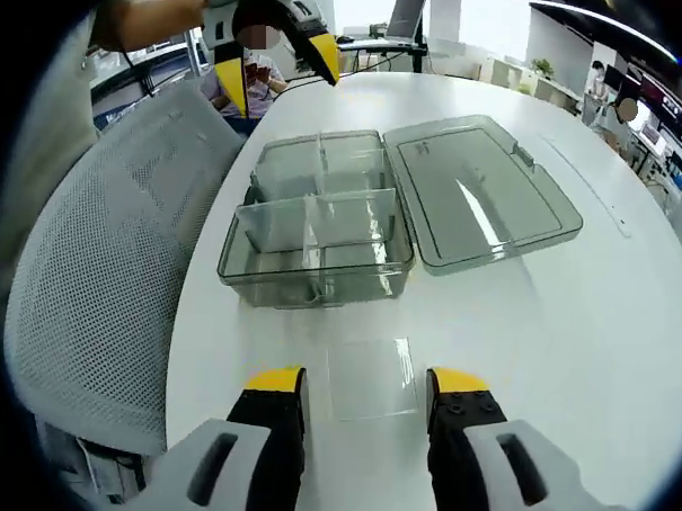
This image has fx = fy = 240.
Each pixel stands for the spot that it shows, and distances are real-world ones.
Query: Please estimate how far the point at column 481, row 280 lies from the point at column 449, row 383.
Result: Just about 10.7 cm.
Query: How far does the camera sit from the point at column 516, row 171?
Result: Close to 14.1 cm.
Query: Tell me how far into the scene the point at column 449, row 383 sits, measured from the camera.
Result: The point at column 449, row 383 sits about 8.0 cm away.
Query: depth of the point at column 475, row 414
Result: Its depth is about 5.8 cm.
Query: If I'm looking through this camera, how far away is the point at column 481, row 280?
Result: Depth: 15.9 cm.
